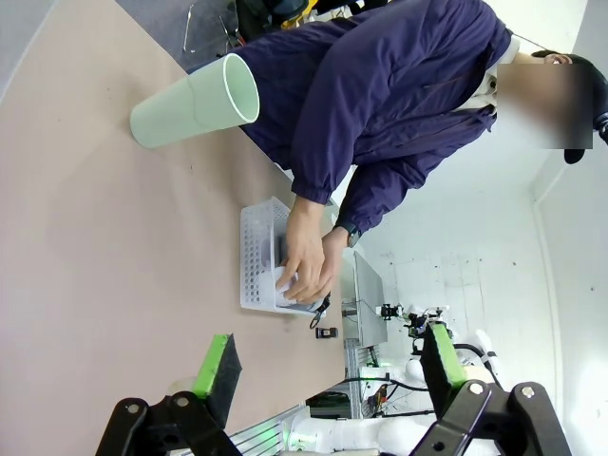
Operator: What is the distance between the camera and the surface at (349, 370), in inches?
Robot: 80.0
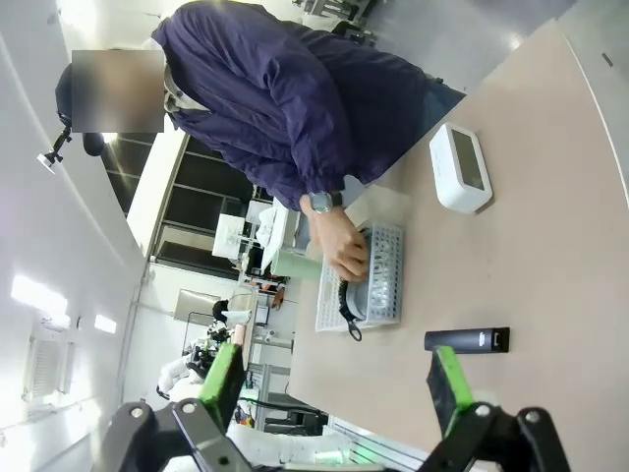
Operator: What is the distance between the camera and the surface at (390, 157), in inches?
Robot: 34.4
